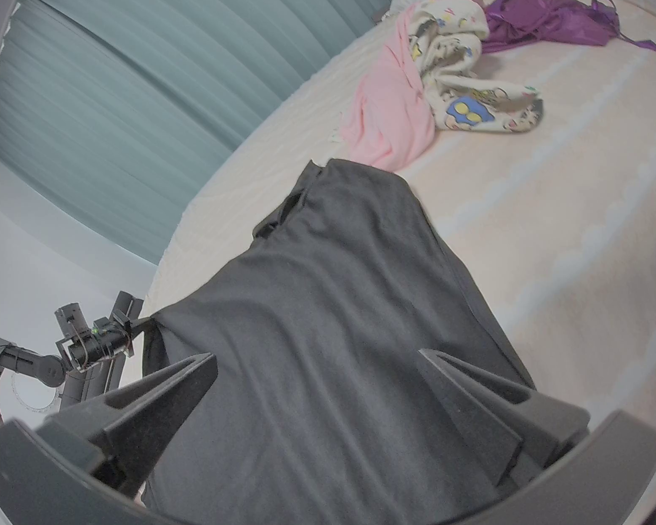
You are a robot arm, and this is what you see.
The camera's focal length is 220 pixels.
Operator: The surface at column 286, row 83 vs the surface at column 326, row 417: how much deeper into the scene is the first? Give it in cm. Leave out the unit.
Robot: 94.3
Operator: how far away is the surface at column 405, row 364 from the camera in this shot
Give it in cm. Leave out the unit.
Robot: 12.8
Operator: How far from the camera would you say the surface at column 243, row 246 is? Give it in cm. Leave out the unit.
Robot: 36.8
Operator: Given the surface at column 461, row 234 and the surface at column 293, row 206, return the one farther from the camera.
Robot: surface at column 293, row 206
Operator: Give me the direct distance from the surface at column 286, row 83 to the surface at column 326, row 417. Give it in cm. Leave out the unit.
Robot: 156.6
